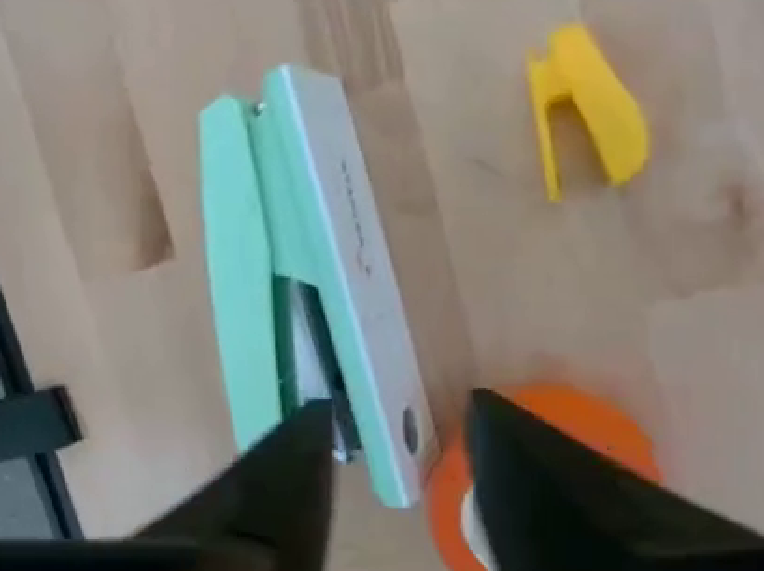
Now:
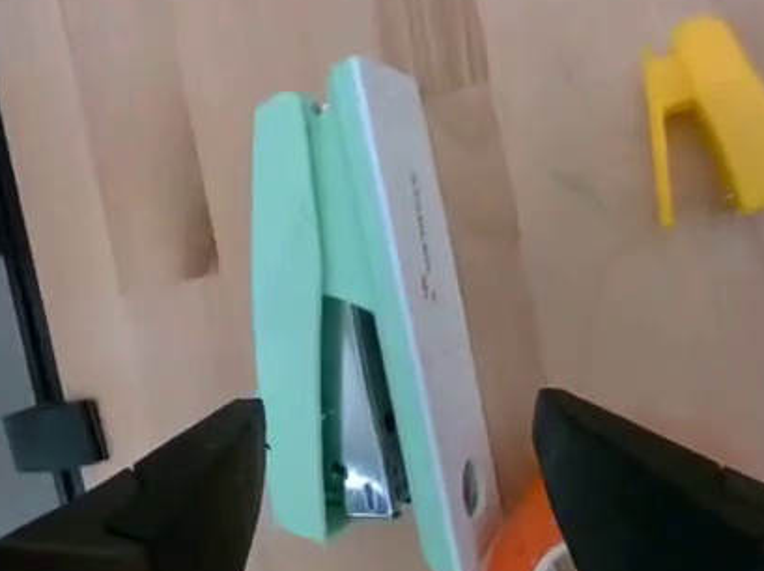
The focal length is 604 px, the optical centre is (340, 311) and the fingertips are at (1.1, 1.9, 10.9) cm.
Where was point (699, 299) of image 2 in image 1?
[586, 258]
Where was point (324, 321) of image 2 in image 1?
[274, 298]
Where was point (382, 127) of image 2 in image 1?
[313, 127]
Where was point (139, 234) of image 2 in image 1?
[94, 227]
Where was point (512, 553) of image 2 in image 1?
[448, 479]
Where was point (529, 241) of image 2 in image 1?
[448, 217]
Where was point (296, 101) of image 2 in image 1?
[235, 105]
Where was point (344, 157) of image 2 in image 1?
[283, 154]
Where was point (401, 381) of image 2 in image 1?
[346, 345]
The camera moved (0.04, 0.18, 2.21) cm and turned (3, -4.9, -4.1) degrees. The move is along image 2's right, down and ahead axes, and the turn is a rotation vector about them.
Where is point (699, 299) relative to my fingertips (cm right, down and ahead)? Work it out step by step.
In image 1: (586, 258)
Lens distortion: small
With the camera's turn undone = (586, 258) rotated by (-3, 4.9, 4.1) degrees = (650, 309)
Disparity in x = 650 - 699 = -49 px
Pixels from centre = 650 - 340 = 310 px
Depth = (focal length · move right - pixels from centre · move ahead) / disparity = (604 · 0.04 - 310 · 2.21) / (-49) = (24.16 - 685.1) / (-49) = -660.94 / (-49) = 13.5 cm
Right of the camera = (x - centre x) · depth / focal length = (699 - 340) · 13.5 / 604 = 8.0 cm
Down from the camera = (y - centre y) · depth / focal length = (299 - 311) · 13.5 / 604 = -0.3 cm
From the fingertips = (right, down, depth) - fingertips = (8.0, -0.3, 13.5) - (1.1, 1.9, 10.9) = (6.9, -2.2, 2.6) cm
Would the fingertips close on that exact spot? no
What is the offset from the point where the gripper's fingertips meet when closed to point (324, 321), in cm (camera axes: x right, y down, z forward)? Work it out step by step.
In image 1: (274, 298)
Lens distortion: small
With the camera's turn undone = (274, 298) rotated by (-3, 4.9, 4.1) degrees = (326, 327)
Disparity in y = 327 - 321 = 6 px, too small to triangulate
Depth by eye ≈ 14.6 cm
Right of the camera = (x - centre x) · depth / focal length = (324 - 340) · 14.6 / 604 = -0.4 cm
Down from the camera = (y - centre y) · depth / focal length = (321 - 311) · 14.6 / 604 = 0.2 cm
From the fingertips = (right, down, depth) - fingertips = (-0.4, 0.2, 14.6) - (1.1, 1.9, 10.9) = (-1.5, -1.7, 3.7) cm
Would the fingertips close on that exact spot? no
